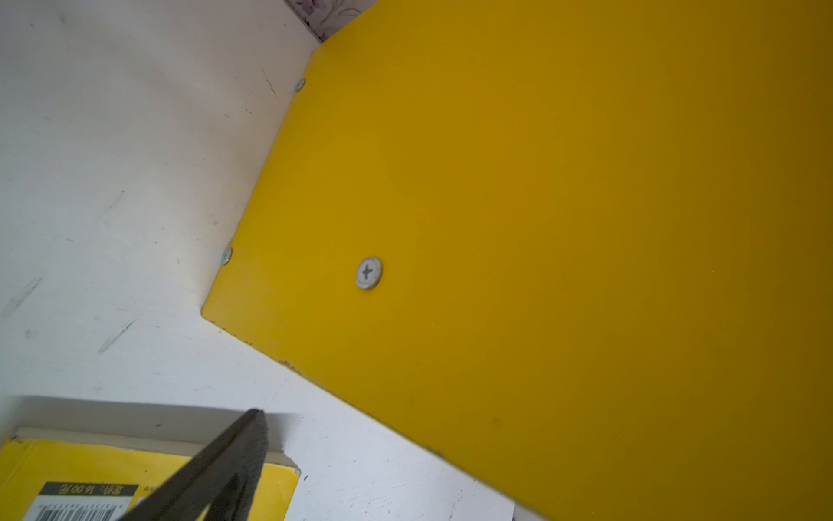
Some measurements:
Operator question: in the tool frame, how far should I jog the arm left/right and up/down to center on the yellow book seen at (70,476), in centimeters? 15.2cm to the left, 5.3cm down
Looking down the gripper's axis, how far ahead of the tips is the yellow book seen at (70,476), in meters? 0.016m
